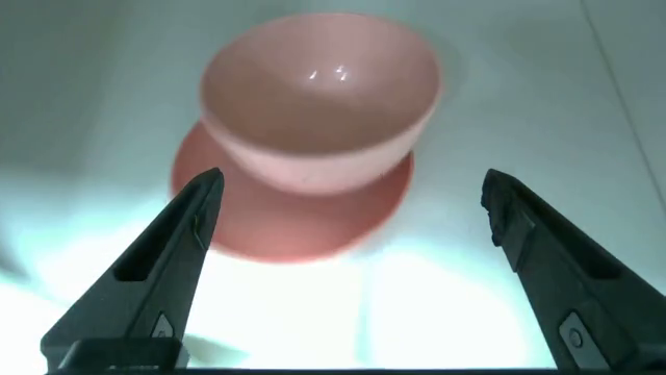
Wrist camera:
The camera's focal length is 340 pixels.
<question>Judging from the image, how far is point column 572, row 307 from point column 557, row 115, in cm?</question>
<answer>21.3</answer>
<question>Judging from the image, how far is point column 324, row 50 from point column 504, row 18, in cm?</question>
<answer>20.1</answer>
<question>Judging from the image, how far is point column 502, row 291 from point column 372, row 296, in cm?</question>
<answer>7.1</answer>
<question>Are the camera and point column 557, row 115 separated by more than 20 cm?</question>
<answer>Yes.</answer>
